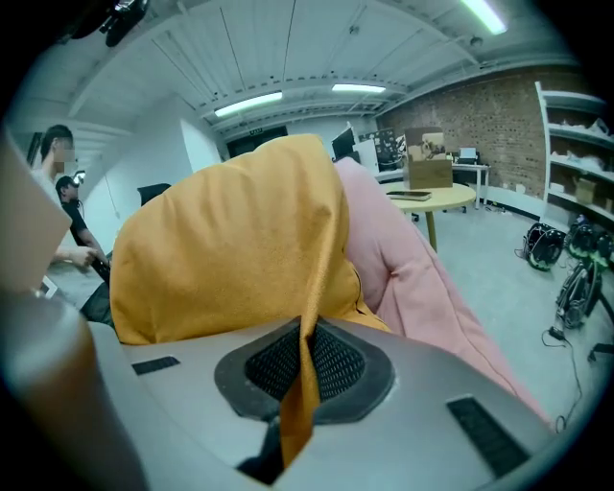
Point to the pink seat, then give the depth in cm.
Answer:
[412,272], 21.3 cm

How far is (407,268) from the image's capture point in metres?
0.220

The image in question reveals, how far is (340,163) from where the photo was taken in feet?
1.195

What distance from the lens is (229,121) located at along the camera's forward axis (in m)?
2.457

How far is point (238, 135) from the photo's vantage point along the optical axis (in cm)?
322.3

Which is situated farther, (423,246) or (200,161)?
(200,161)

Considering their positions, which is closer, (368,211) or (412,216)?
(368,211)

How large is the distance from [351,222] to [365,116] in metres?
5.571

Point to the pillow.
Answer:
(229,254)

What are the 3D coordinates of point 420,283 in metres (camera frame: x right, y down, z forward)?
(0.184, 0.062, 0.199)

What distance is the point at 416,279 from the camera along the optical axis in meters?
0.205

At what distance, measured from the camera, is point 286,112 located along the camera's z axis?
120.99 inches

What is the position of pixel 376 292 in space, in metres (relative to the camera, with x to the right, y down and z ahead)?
(0.137, 0.093, 0.268)

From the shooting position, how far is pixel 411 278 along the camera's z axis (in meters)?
0.211

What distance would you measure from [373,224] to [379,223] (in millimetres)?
11

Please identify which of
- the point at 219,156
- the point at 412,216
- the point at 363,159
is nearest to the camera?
the point at 363,159

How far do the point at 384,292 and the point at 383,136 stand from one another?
59.05 inches

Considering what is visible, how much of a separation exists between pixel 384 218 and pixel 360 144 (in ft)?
4.364

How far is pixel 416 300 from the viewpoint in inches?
7.58
